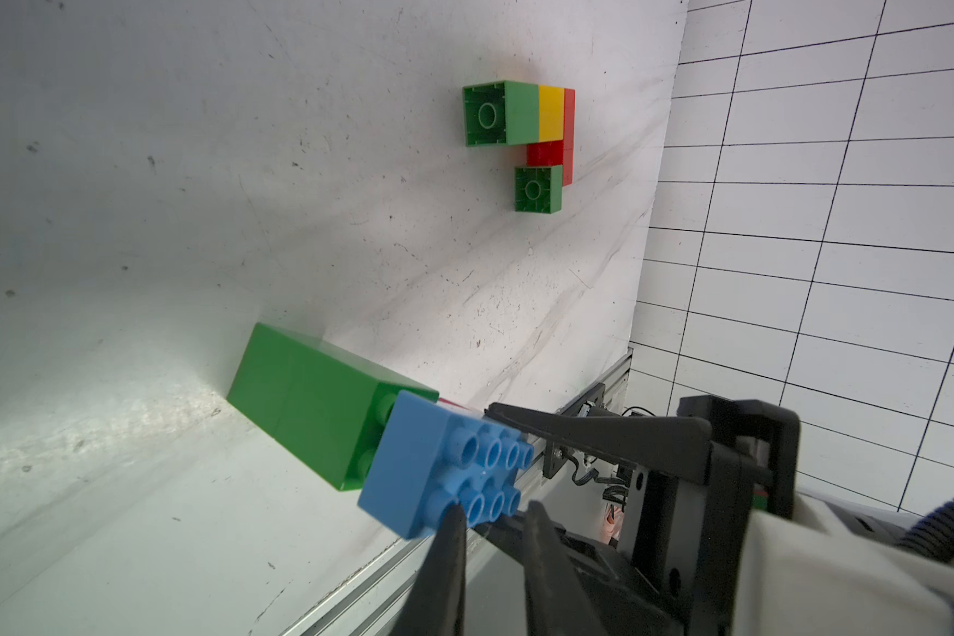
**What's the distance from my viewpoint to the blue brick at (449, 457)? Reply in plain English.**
The blue brick at (449, 457) lies at roughly 10.1 cm from the camera.

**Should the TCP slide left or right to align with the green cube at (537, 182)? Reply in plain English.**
Compared with the jaws, the green cube at (537, 182) is off to the right.

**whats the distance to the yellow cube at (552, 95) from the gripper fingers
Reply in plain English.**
Right now, the yellow cube at (552, 95) is 24.6 cm from the gripper tips.

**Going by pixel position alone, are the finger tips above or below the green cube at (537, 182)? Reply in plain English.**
In the frame, the finger tips are below the green cube at (537, 182).

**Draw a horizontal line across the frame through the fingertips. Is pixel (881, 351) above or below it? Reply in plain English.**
Pixel (881, 351) appears above the fingertips in the frame.

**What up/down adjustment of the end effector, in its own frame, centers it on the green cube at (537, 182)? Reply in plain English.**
The up/down offset of the green cube at (537, 182) from the tool axis, in the gripper's own frame, is 4.4 cm up.

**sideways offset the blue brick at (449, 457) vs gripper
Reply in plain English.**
The TCP must translate sideways to align with the blue brick at (449, 457), by 0.8 cm left.

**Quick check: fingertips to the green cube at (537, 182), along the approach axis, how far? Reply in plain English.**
Counting only the direction the gripper points, the green cube at (537, 182) is ahead of the jaw tips by 22.7 cm.

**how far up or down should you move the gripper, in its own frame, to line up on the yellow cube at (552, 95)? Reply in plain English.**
The up/down move of the end effector in its own frame that lines it up with the yellow cube at (552, 95) is 9.7 cm up.

